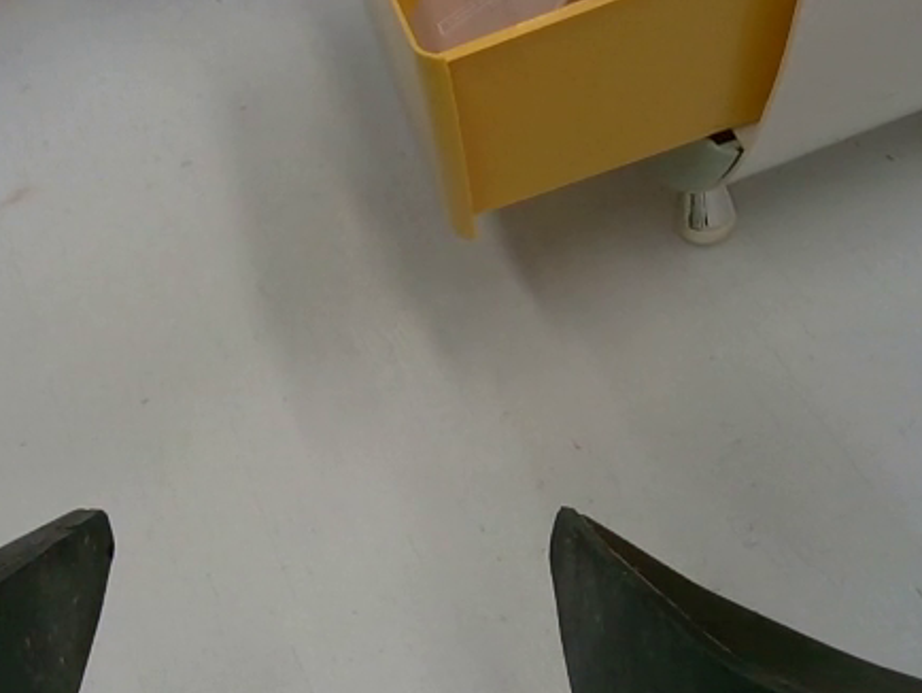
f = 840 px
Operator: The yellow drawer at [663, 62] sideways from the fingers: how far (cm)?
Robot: right 9.0 centimetres
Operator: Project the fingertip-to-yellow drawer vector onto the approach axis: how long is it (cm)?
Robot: 14.9 centimetres
